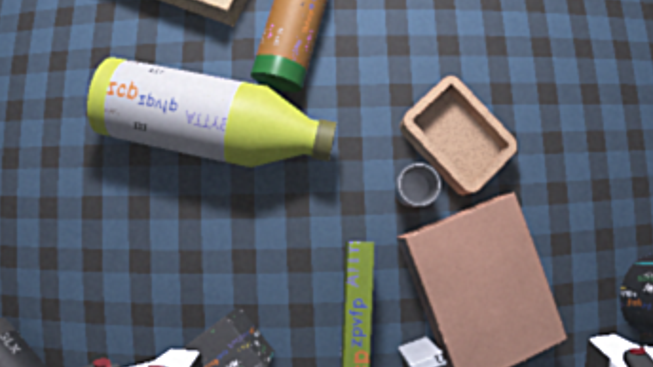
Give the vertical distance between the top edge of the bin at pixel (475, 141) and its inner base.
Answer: roughly 2.0 cm
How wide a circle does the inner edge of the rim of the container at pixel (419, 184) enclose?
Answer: roughly 2.9 cm
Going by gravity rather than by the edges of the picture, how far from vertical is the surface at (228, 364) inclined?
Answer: roughly 90 degrees
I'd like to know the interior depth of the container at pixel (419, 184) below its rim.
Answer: roughly 3.2 cm
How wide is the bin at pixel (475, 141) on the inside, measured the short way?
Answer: roughly 4.6 cm
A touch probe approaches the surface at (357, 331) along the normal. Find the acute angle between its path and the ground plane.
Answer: roughly 90 degrees
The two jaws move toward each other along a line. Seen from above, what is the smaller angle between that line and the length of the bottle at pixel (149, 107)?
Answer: roughly 12 degrees
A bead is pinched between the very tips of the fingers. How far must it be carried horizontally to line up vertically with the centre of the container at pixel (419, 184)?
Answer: roughly 9.6 cm
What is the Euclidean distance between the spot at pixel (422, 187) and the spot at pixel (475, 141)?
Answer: roughly 5.9 cm
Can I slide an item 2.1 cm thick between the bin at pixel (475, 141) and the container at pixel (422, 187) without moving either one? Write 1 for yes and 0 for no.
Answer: 0
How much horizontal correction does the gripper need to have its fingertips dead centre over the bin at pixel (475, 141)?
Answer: roughly 15.0 cm
